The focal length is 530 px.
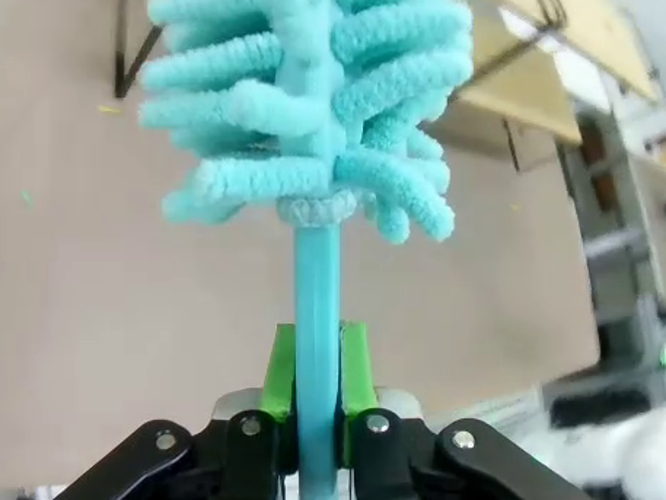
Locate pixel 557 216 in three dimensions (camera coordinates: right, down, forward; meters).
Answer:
(0.506, -0.071, 1.118)

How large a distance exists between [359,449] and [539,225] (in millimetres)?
1053

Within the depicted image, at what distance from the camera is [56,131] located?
524 millimetres

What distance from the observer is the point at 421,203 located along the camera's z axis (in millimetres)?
104

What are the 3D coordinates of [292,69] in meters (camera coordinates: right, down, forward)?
(-0.007, -0.032, 0.091)

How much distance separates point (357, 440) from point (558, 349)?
1.014m

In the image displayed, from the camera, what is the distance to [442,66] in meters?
0.096

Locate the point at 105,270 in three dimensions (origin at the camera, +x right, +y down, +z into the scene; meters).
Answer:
(-0.240, 0.024, 0.525)

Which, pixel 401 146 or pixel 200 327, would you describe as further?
pixel 200 327

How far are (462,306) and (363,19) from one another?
0.794 metres

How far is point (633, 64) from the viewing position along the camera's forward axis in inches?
30.14

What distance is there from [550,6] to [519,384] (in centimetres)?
63.3

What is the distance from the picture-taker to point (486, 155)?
100.2 cm

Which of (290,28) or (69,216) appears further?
(69,216)

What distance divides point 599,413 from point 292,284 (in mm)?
2184

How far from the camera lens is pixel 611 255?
9.793 feet

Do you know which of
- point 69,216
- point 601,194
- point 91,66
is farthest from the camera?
point 601,194

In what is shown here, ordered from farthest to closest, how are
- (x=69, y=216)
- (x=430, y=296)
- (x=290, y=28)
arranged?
1. (x=430, y=296)
2. (x=69, y=216)
3. (x=290, y=28)

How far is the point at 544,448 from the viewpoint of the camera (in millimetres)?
967

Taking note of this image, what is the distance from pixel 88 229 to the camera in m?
0.524

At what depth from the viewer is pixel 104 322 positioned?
512 millimetres

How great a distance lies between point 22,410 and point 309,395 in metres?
0.451

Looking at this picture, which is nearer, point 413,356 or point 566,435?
point 413,356
